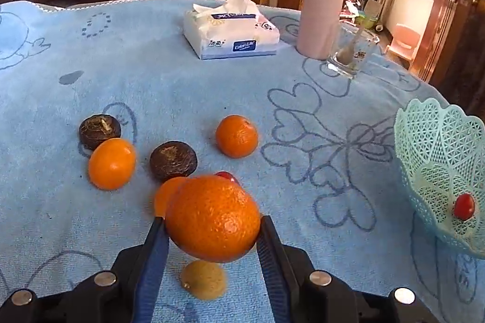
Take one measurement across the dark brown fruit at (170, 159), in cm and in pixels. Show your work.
Physical size ≈ 3.8 cm
Edges: (150, 165), (195, 154)
Size in the image = √((195 - 150)² + (165 - 154)²) = 46 px
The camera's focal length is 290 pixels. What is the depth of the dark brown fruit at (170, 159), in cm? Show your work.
Depth = focal length × physical size / size in the image = 290 × 3.8 / 46 = 24.0 cm
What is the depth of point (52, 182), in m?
0.22
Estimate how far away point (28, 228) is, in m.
0.19
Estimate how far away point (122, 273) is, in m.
0.08
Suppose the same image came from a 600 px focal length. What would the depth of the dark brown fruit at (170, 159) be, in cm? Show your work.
Depth = focal length × physical size / size in the image = 600 × 3.8 / 46 = 49.6 cm
